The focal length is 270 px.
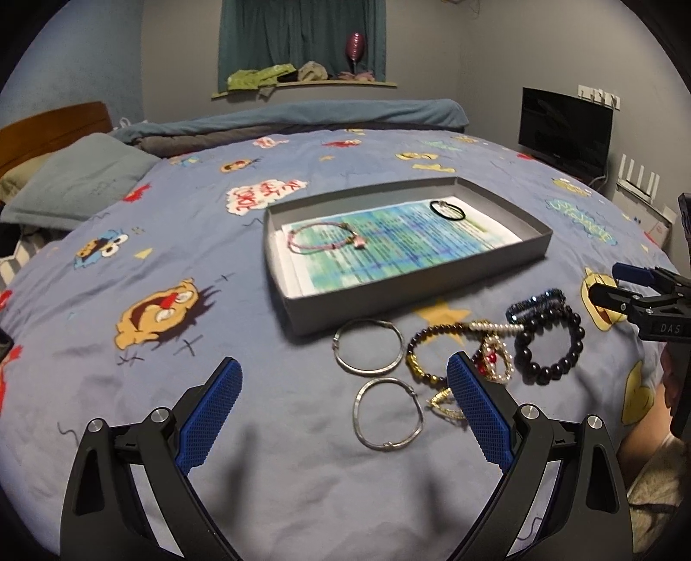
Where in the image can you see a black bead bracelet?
(549, 345)

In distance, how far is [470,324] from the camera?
0.191 m

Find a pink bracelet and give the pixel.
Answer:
(326, 237)

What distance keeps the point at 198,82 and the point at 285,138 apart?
1576 millimetres

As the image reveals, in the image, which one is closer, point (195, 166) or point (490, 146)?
point (195, 166)

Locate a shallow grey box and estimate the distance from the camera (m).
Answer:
(491,203), 0.319 m

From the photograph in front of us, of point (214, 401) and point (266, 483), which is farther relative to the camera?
point (266, 483)

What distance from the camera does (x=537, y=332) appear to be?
19.0 cm

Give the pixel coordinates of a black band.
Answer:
(448, 210)

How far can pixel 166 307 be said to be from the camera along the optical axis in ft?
0.704

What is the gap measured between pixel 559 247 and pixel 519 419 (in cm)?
31.5

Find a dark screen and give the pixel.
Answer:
(566,129)

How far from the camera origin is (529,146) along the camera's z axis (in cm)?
129.7

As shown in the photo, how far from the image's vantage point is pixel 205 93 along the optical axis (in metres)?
1.550

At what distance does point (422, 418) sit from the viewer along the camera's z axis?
5.93 inches

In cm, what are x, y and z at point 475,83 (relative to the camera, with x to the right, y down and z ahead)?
(115.2, -179.5, 164.0)

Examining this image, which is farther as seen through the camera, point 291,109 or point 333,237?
point 291,109

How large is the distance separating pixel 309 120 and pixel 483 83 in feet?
5.661

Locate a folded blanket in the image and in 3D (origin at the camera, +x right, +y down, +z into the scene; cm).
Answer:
(302, 116), at (-19.7, -76.8, 102.1)

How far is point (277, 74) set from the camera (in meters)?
1.609

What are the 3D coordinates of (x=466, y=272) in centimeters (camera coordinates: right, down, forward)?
(10.1, -1.1, 20.8)

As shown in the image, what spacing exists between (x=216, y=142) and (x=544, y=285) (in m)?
1.216

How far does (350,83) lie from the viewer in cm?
183.8
